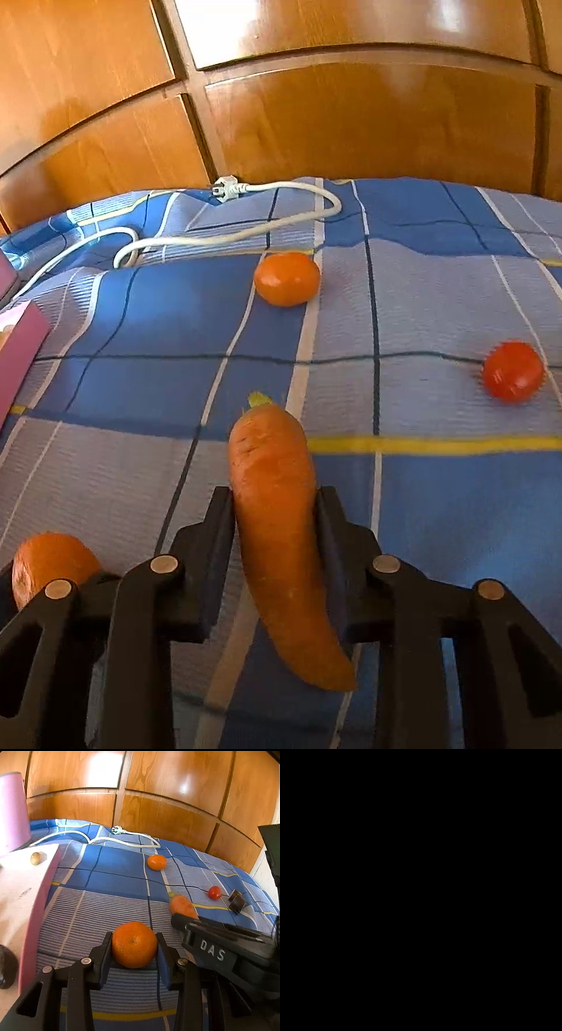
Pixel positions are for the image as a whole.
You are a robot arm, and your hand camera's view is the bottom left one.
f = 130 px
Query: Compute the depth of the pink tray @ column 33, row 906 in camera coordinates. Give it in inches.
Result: 3.8 in
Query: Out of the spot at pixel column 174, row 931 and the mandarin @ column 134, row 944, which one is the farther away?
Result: the spot at pixel column 174, row 931
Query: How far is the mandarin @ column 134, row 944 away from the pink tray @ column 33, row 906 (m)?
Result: 0.101 m
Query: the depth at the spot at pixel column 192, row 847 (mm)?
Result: 496 mm
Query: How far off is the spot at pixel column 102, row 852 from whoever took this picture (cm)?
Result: 26.3 cm
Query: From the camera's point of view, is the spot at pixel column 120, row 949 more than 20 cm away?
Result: nope
